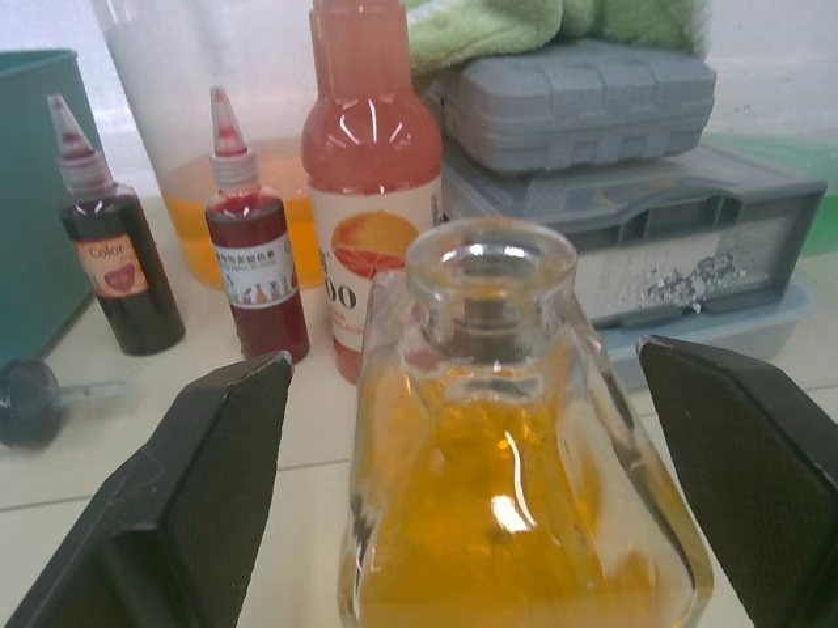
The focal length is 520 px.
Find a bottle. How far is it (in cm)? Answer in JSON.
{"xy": [371, 134], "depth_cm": 21.3}
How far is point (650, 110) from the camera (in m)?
0.24
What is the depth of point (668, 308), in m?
0.25
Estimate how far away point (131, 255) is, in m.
0.27
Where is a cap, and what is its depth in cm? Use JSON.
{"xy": [233, 160], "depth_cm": 24.1}
